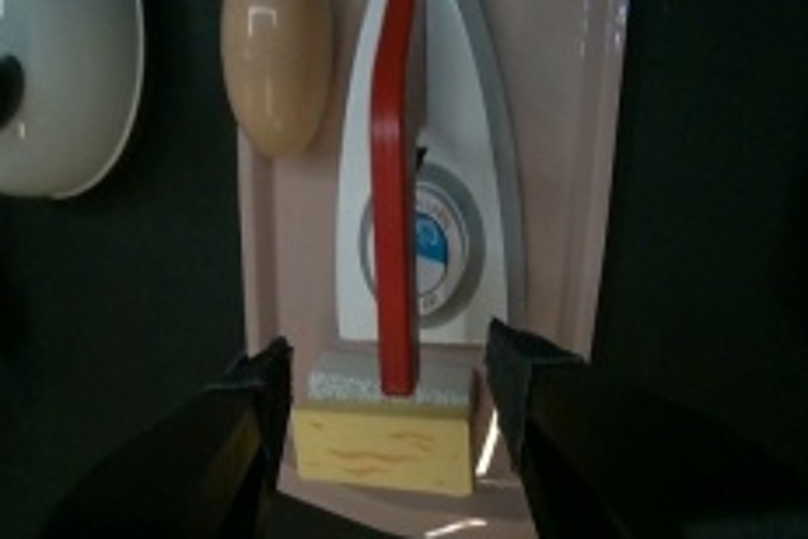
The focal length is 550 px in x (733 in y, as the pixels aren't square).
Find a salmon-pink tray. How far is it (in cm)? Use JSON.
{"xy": [578, 57], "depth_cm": 20.1}
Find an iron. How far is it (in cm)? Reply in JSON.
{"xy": [404, 180], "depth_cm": 15.2}
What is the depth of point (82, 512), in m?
0.076
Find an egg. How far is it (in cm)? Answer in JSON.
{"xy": [278, 40], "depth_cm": 19.5}
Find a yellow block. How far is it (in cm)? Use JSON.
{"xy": [390, 446], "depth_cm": 22.2}
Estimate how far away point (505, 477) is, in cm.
24.5
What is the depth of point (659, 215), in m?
0.206
